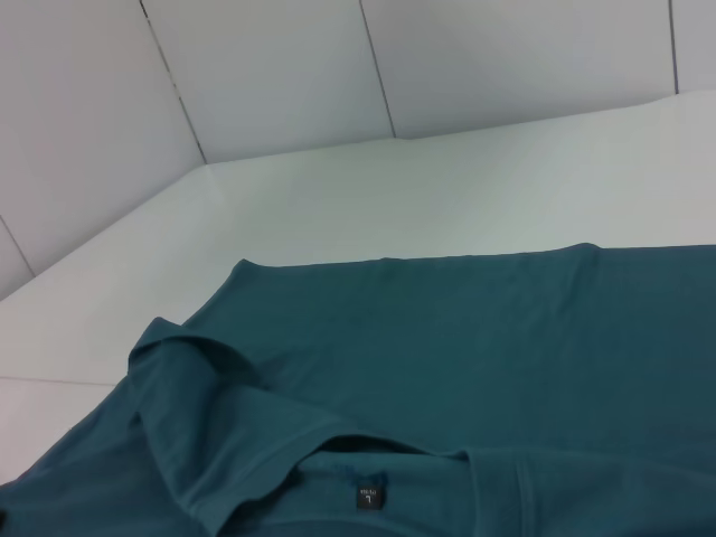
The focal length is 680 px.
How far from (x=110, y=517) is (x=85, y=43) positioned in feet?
2.63

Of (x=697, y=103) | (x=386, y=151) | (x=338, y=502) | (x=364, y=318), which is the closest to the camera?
(x=338, y=502)

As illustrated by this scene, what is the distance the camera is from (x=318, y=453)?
16.84 inches

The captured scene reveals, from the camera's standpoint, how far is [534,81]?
0.90 m

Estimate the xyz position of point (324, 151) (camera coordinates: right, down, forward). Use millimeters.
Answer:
(-63, -190, 1086)

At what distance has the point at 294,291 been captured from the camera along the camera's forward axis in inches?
26.49

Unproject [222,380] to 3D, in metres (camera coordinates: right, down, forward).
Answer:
(-0.108, 0.084, 0.513)

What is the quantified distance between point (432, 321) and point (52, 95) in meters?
0.73

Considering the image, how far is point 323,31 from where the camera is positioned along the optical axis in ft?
3.24

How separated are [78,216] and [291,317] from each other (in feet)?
1.82

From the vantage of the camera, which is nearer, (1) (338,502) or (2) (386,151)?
(1) (338,502)

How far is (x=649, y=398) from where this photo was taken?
1.329 ft

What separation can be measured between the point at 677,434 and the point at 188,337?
0.33 metres

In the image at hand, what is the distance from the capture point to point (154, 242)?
0.94 meters

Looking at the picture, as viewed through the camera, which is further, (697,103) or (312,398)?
(697,103)

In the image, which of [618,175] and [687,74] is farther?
[687,74]

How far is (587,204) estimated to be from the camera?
0.66 meters

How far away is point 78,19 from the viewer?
1016 millimetres

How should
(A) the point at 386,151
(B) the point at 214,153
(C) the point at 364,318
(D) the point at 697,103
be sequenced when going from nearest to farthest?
(C) the point at 364,318 → (D) the point at 697,103 → (A) the point at 386,151 → (B) the point at 214,153

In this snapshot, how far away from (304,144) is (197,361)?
2.207 ft

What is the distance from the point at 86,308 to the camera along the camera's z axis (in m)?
0.80

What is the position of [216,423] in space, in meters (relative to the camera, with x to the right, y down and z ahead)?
(-0.105, 0.109, 0.483)

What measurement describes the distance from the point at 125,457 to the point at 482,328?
0.938 feet
